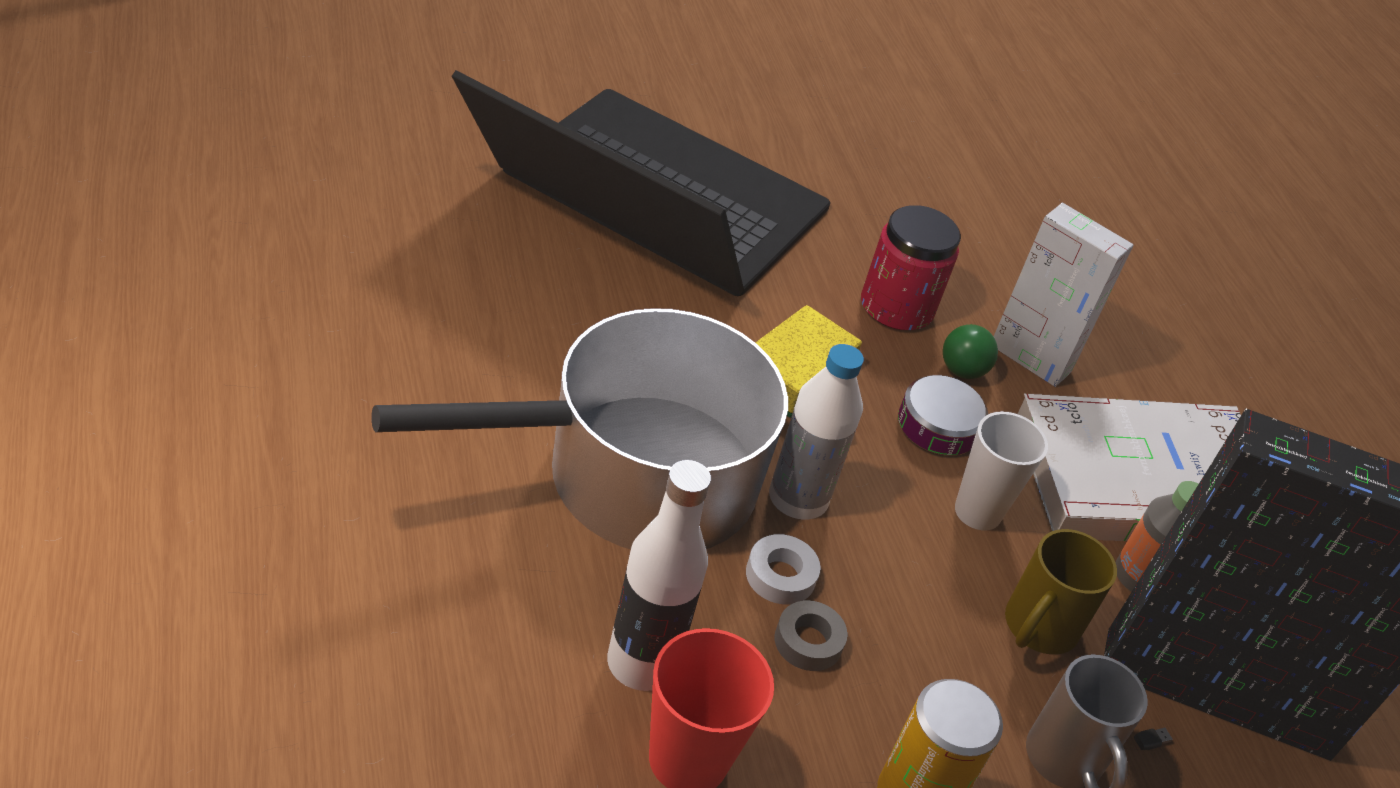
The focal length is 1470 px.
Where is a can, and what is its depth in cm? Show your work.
Position in the image: (941, 415)
Endpoints: (904, 397), (976, 431)
Size in the image = √((976 - 904)² + (431 - 397)²) = 80 px
True size ≈ 7.7 cm
Distance from the camera = focal length · true size / size in the image = 1470 · 7.7 / 80 = 141.5 cm
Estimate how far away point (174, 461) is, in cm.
128.0
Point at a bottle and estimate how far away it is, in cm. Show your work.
Position in the image: (661, 579)
Endpoints: (627, 565), (701, 584)
Size in the image = √((701 - 627)² + (584 - 565)²) = 76 px
True size ≈ 5.8 cm
Distance from the camera = focal length · true size / size in the image = 1470 · 5.8 / 76 = 112.2 cm
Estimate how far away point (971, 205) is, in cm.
176.3
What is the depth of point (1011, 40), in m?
2.063
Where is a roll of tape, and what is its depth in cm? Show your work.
Position in the image: (775, 582)
Endpoints: (749, 558), (816, 580)
Size in the image = √((816 - 749)² + (580 - 558)²) = 71 px
True size ≈ 6.1 cm
Distance from the camera = focal length · true size / size in the image = 1470 · 6.1 / 71 = 126.3 cm
